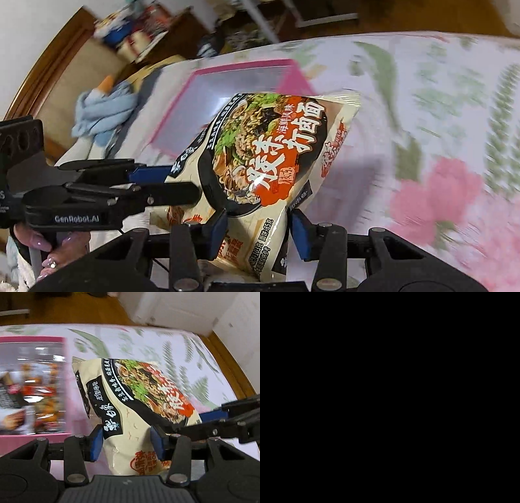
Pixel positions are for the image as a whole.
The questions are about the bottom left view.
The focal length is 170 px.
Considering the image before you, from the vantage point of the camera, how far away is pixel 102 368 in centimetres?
19.5

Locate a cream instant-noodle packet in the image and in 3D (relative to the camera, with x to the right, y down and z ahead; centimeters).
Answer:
[124, 392], at (-0.6, -0.5, 18.0)

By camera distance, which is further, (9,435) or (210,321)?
(210,321)

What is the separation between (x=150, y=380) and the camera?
0.699 feet

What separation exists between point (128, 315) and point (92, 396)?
1.528 m

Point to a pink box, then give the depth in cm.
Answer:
[6, 339], 27.5 cm

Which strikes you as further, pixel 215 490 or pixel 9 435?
pixel 9 435

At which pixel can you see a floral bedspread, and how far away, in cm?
(147, 340), 58.8 cm

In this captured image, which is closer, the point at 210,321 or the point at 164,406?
the point at 164,406

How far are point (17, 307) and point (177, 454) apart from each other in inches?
62.33

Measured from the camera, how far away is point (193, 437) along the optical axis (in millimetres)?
160

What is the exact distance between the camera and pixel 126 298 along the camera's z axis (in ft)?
4.856

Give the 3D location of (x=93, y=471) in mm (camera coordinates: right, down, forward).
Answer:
(-68, 141, 306)

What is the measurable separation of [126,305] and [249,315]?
125.9 centimetres

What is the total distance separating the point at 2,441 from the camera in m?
0.205

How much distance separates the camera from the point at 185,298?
1.337 meters

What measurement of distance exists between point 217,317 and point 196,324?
28.7 cm

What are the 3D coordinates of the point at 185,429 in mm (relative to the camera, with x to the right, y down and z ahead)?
(54, 33, 165)

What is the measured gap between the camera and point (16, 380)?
0.921ft

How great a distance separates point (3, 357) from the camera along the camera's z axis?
30.9 centimetres
